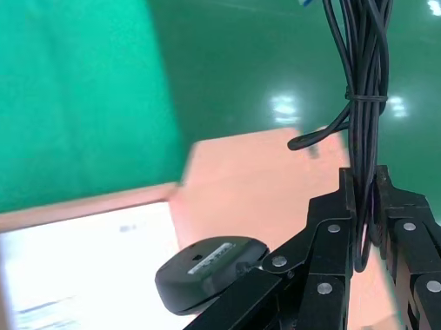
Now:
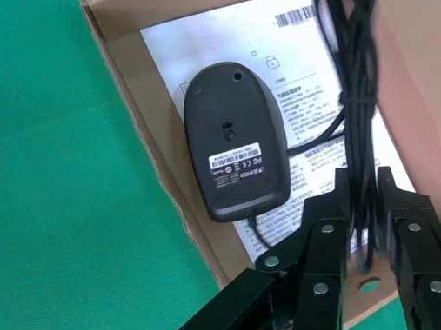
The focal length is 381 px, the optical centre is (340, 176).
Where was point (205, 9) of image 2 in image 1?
[58, 219]
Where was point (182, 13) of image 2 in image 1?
[36, 222]
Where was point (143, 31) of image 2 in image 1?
out of view
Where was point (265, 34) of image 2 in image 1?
[105, 238]
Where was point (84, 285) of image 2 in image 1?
out of view
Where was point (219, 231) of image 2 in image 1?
out of view
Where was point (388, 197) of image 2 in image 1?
on the gripper
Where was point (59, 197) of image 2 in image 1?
out of view
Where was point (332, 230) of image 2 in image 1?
on the gripper
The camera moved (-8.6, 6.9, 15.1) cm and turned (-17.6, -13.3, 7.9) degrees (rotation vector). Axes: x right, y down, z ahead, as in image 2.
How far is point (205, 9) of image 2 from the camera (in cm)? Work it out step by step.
Match in image 1: (58, 219)
Lens distortion: small
With the camera's turn undone = (58, 219) rotated by (17.6, 13.3, -7.9) degrees = (177, 131)
Disparity in y = 131 - 9 = 122 px
Pixels from centre = 131 - 176 = -45 px
Depth = (focal length * move down - pixels from centre * move ahead) / disparity = (381 * 6.9 - (-45) * 15.1) / 122 = (2628.9 - (-679.5)) / 122 = 3308.4 / 122 = 27.1 cm
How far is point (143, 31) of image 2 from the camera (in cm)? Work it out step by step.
Match in image 1: out of view, so can't triangulate
Depth by eye ≈ 24.7 cm
